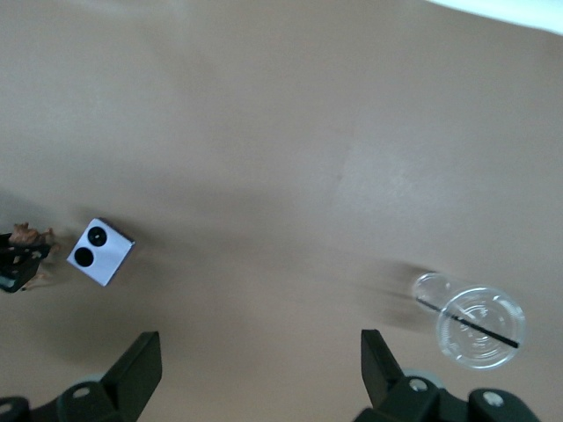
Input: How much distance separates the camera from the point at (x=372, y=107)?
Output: 51.0 cm
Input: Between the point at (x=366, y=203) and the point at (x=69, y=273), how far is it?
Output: 48.7 cm
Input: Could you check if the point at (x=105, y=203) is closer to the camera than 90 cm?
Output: yes
